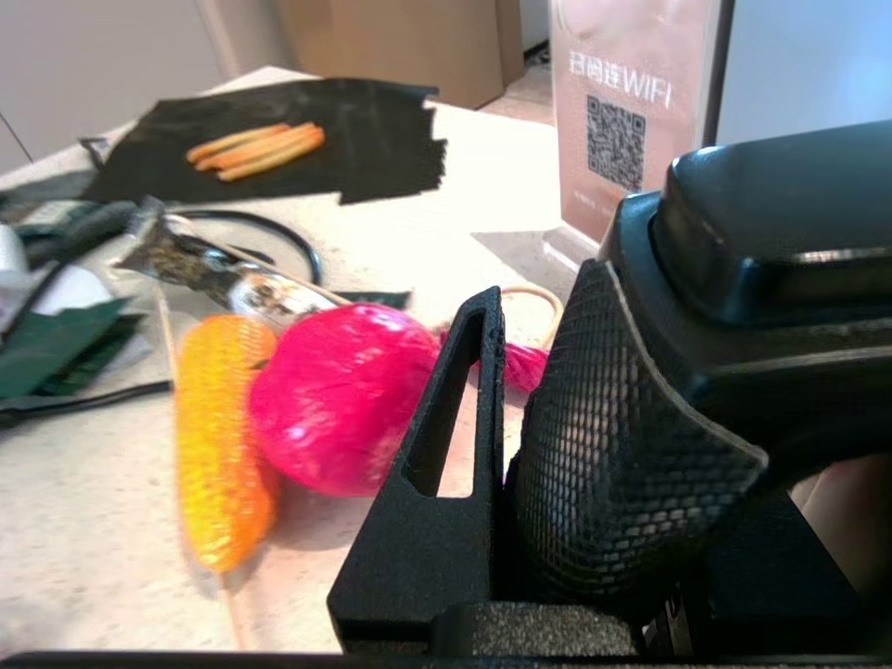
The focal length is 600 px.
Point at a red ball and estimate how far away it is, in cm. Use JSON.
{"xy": [342, 379], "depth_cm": 21.9}
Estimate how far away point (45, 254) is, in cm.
42.2
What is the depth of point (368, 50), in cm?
230.2
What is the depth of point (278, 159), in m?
0.515
